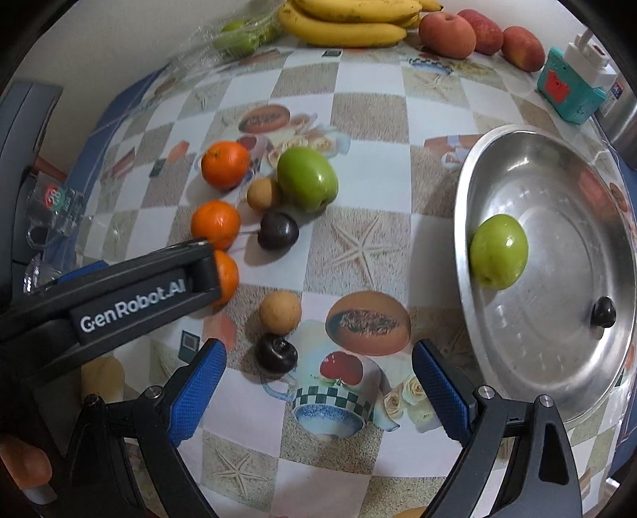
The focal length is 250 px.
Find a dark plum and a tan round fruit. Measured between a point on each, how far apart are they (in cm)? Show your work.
Dark plum: pixel (278, 235), depth ≈ 14.8 cm
Tan round fruit: pixel (262, 194), depth ≈ 15.3 cm
Difference across the image ≈ 3.1 cm
Depth difference = 15.3 - 14.8 = 0.5 cm
Distance = sqrt(difference across the image^2 + depth difference^2) = sqrt(3.1^2 + 0.5^2) = 3.1 cm
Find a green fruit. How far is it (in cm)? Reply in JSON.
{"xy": [499, 250], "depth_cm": 10.6}
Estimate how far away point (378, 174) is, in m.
0.16
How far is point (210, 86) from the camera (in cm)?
22.3
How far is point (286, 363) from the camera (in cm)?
13.2
